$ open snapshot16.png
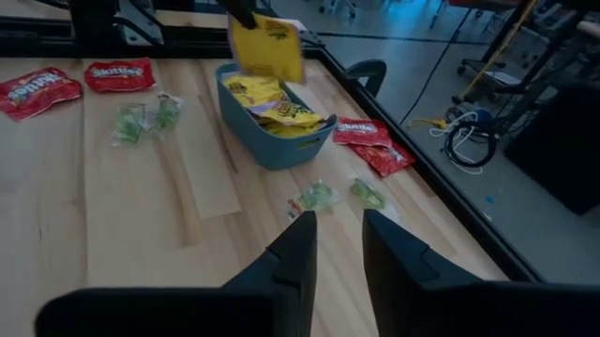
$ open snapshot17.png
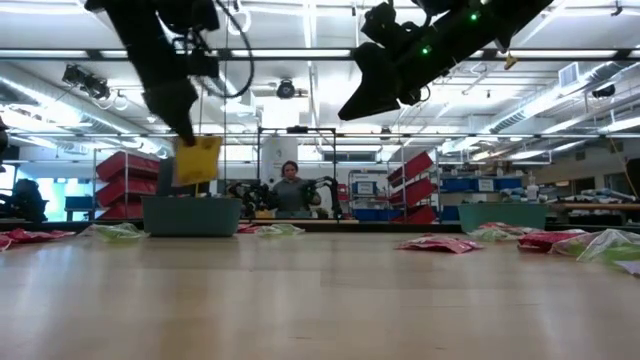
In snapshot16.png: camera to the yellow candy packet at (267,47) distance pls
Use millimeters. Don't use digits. two hundred eighty millimetres
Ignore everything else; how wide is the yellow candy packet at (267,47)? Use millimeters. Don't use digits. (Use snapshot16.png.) sixty-seven millimetres
